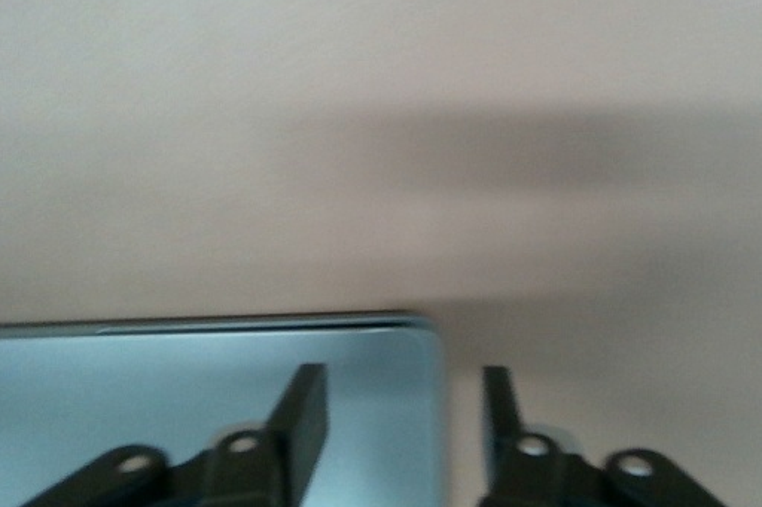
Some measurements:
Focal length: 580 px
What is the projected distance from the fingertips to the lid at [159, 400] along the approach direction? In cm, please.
6
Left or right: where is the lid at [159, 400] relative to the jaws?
left
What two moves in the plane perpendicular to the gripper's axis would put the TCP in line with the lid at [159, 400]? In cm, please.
left: 10, down: 3
